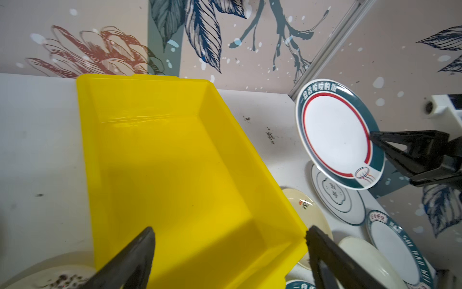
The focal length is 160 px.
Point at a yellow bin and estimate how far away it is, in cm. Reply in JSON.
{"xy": [178, 176], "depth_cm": 31.2}
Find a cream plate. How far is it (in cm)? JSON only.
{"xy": [308, 211], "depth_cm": 39.2}
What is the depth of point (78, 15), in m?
0.314
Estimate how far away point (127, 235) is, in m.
0.232
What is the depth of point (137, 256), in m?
0.077
